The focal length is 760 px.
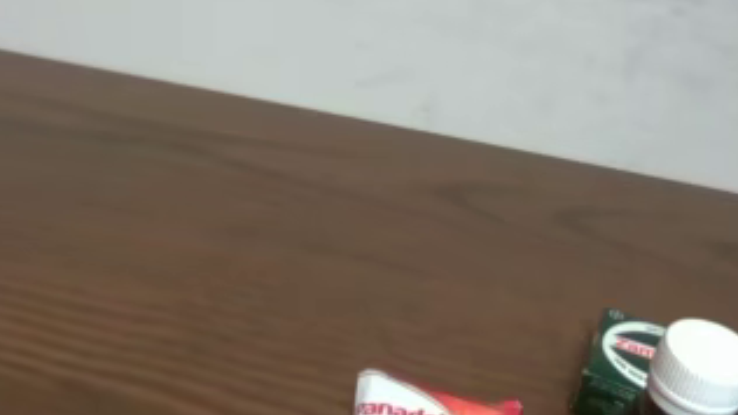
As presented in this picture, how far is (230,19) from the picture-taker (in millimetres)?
620

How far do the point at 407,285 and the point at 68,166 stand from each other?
24.0 centimetres

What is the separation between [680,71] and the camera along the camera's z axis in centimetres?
55.9

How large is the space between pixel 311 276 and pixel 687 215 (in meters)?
0.30

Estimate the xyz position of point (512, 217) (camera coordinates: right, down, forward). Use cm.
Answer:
(9.9, 0.8, 51.7)

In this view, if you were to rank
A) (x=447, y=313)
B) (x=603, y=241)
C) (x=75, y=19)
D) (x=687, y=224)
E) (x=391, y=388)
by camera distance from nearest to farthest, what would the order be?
(x=391, y=388), (x=447, y=313), (x=603, y=241), (x=687, y=224), (x=75, y=19)

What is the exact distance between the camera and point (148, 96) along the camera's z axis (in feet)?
2.05

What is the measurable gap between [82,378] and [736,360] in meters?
0.27

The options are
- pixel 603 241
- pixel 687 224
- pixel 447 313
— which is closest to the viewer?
pixel 447 313

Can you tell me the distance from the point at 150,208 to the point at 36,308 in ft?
0.36

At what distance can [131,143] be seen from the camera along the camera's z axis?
552 mm

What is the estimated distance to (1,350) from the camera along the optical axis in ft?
1.17

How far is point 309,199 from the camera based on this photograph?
509mm

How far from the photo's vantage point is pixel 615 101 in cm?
58.1

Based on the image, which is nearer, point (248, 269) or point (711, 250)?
point (248, 269)

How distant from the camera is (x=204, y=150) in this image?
1.817ft

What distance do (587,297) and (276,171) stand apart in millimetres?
229

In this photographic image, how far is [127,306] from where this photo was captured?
1.284 ft

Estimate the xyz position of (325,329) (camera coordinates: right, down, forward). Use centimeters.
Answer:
(-2.1, 6.3, 39.1)

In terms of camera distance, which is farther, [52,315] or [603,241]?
[603,241]

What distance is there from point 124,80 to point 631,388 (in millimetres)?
485

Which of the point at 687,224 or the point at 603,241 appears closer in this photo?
the point at 603,241

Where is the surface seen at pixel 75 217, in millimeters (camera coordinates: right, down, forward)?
(-170, 7, 459)
